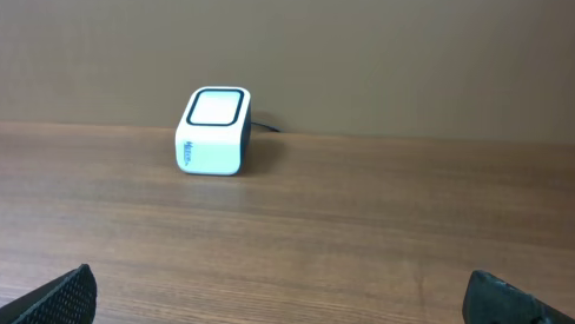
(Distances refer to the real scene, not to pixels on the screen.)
The point at (216,266) and the point at (539,156) are 0.48 metres apart.
The point at (0,136) and the point at (400,65) are 0.69 metres apart.
The point at (80,306) and the point at (276,13) are 0.53 metres apart.
